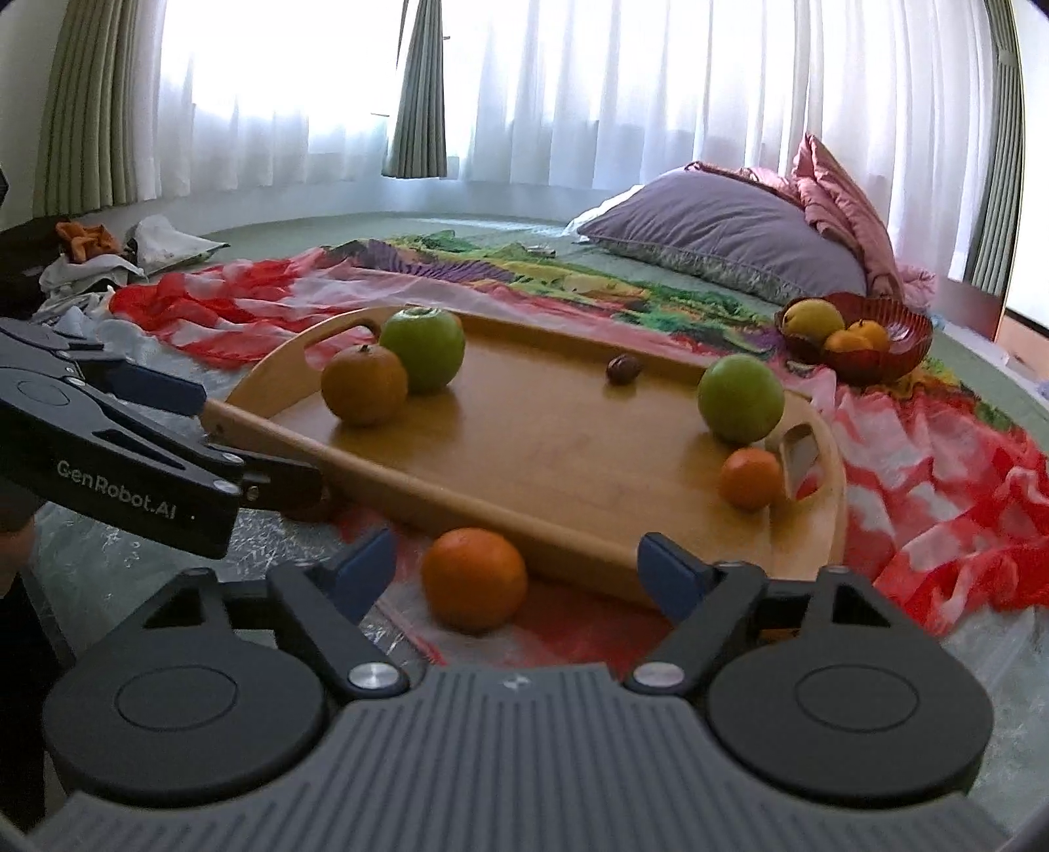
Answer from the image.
In this photo, the way the orange at (475, 578) must go, left or right, to reach the red bowl at (909, 329) is right.
In the image, the red bowl at (909, 329) is, relative to the purple pillow at (726, 232), on the right.
The tray at (541, 453), compared to the red bowl at (909, 329), appears on the left side in the image.
the purple pillow at (726, 232) is the destination; in depth from the camera, the tray at (541, 453) goes farther
In this shot, the vertical image direction of the tray at (541, 453) with respect to the purple pillow at (726, 232) is down.
In this shot, the vertical image direction of the orange at (475, 578) with respect to the red bowl at (909, 329) is down.
Judged by distance to the camera, the orange at (475, 578) versus the tray at (541, 453) is closer.
Pushing the purple pillow at (726, 232) to the red bowl at (909, 329) moves it, in depth from the camera, closer
